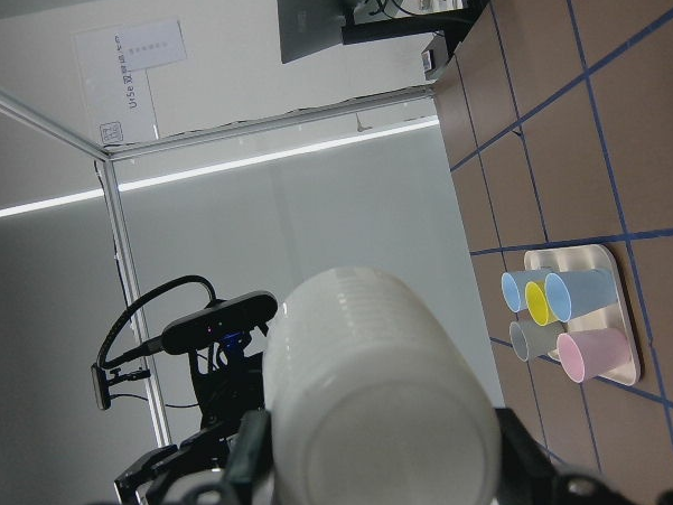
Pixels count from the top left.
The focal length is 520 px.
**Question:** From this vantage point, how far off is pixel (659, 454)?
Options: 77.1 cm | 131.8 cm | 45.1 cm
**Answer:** 77.1 cm

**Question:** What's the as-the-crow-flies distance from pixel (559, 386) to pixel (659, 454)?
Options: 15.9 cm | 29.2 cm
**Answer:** 29.2 cm

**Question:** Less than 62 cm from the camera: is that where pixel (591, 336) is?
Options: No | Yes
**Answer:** No

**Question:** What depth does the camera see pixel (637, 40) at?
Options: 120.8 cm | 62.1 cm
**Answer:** 62.1 cm

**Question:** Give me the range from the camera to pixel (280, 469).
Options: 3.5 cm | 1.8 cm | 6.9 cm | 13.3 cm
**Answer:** 13.3 cm

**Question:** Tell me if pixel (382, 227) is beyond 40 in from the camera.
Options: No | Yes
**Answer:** Yes

